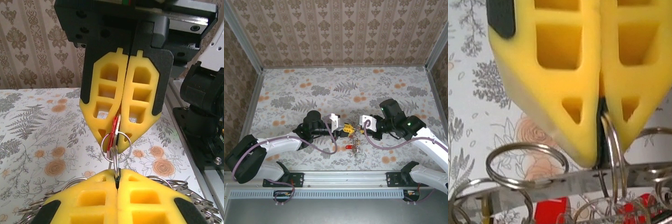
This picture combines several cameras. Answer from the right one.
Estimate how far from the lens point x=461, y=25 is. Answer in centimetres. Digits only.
34.6
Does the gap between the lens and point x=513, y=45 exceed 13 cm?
nope
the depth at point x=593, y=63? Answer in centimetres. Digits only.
8.3
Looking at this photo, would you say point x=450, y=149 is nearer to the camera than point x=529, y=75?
nope
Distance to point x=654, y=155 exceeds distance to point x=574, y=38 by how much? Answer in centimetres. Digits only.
20.9
